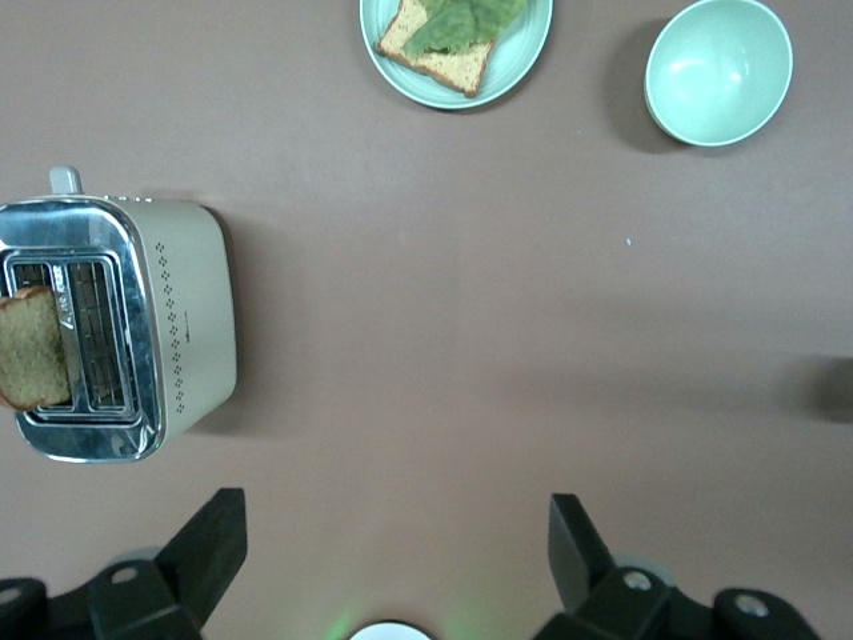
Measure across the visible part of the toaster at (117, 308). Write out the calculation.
Physical size: about 24.7 cm
Edges: (108, 196), (130, 460)
Size in the image = sqrt((130 - 108)^2 + (460 - 196)^2) = 265 px
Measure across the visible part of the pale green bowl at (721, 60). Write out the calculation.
Physical size: about 13.2 cm
Edges: (647, 73), (791, 73)
Size in the image = 791 - 647 = 144 px
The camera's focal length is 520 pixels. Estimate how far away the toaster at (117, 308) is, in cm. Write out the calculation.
Depth = focal length * physical size / size in the image = 520 * 24.7 / 265 = 48.5 cm
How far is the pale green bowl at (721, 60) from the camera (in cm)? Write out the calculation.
Depth = focal length * physical size / size in the image = 520 * 13.2 / 144 = 47.7 cm
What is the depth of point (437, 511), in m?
0.67
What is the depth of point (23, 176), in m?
0.62
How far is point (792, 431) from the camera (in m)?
0.61
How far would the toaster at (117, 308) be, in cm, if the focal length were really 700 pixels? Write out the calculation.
Depth = focal length * physical size / size in the image = 700 * 24.7 / 265 = 65.2 cm
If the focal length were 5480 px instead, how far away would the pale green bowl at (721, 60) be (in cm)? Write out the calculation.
Depth = focal length * physical size / size in the image = 5480 * 13.2 / 144 = 502.3 cm
